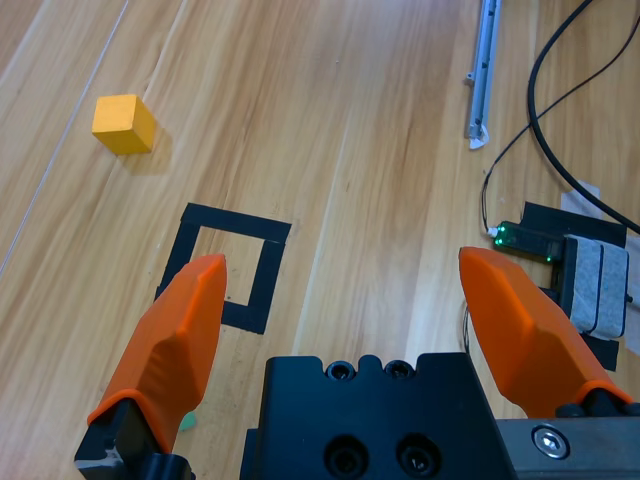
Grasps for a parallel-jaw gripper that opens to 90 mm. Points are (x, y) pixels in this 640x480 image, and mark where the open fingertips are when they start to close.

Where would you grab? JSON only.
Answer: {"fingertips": [[99, 163], [164, 103]]}

